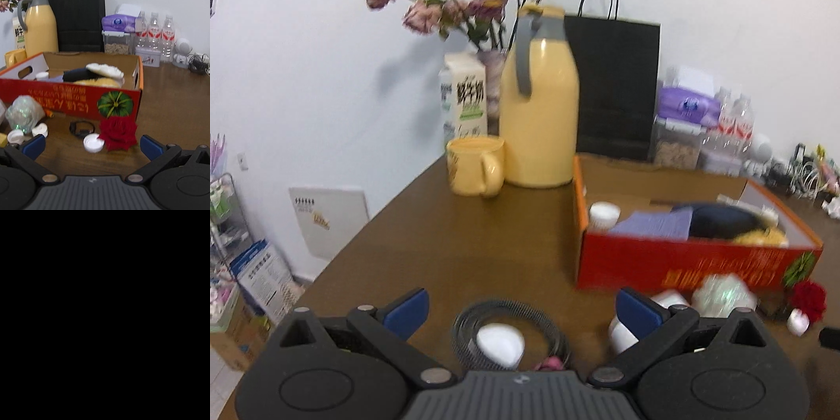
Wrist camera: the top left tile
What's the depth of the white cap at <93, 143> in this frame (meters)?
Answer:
0.201 meters.
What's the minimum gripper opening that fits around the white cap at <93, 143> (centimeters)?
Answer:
2.6 centimeters.
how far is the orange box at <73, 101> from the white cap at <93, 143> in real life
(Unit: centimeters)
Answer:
8.3 centimeters.
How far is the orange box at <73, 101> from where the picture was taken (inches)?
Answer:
9.8 inches.
